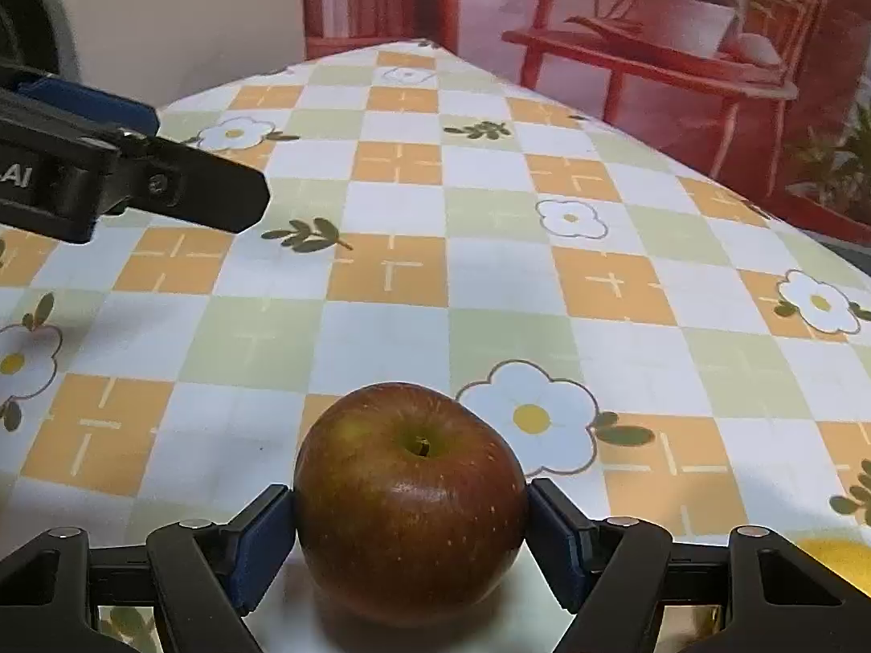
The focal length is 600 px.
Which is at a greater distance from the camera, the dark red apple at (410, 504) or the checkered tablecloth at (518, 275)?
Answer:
the checkered tablecloth
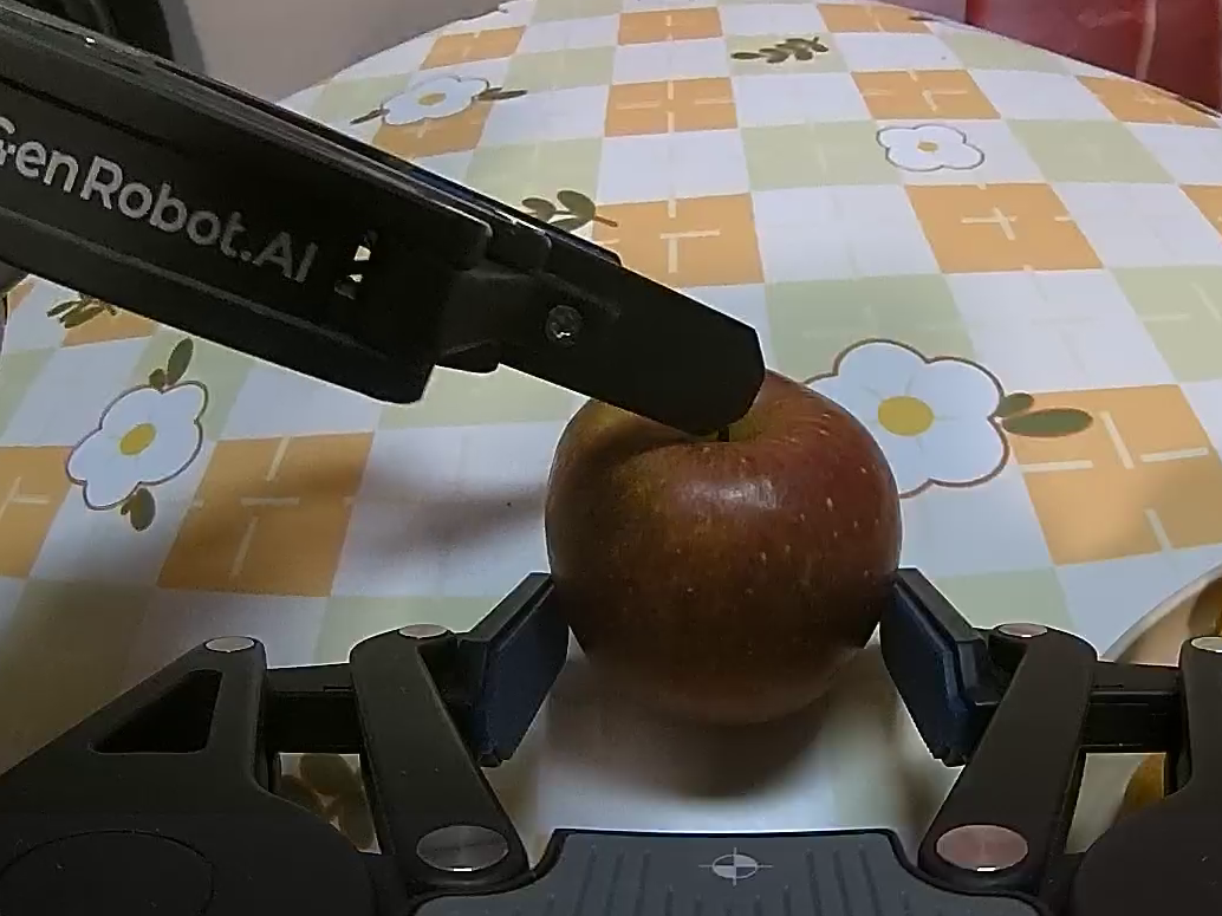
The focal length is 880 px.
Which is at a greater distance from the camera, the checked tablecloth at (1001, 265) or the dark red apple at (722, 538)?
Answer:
the checked tablecloth
